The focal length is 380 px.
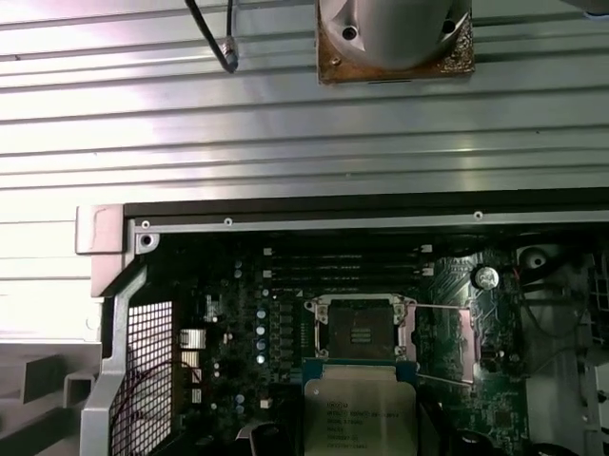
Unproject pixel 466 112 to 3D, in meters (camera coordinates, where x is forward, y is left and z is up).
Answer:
(0.377, -0.163, 0.121)

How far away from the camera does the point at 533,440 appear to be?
0.32m

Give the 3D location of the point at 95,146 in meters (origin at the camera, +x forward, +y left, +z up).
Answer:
(0.414, 0.232, 0.095)

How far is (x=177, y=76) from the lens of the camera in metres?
0.41

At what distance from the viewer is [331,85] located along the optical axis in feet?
1.29

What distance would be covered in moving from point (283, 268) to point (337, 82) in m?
0.20

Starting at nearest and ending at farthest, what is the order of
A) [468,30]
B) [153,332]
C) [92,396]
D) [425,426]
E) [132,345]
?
[425,426] → [92,396] → [132,345] → [153,332] → [468,30]

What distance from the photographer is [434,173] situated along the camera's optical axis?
1.226 feet

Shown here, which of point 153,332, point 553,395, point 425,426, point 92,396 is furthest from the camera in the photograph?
point 553,395

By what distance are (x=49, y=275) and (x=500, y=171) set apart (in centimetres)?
48.2

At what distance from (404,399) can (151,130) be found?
38.3cm

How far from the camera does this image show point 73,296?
1.309ft

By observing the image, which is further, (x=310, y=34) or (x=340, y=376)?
(x=310, y=34)

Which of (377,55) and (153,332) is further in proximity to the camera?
(377,55)

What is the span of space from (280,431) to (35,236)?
16.69 inches

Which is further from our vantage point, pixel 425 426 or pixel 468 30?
pixel 468 30

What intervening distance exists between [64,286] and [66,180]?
116 mm

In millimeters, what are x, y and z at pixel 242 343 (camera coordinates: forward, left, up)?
(352, 59, -104)

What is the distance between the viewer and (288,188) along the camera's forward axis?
1.269ft

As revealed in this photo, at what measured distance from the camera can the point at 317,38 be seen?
392mm

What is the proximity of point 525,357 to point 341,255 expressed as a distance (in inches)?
7.33

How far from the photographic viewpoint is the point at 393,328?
13.34 inches

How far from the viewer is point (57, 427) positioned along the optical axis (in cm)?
36.5
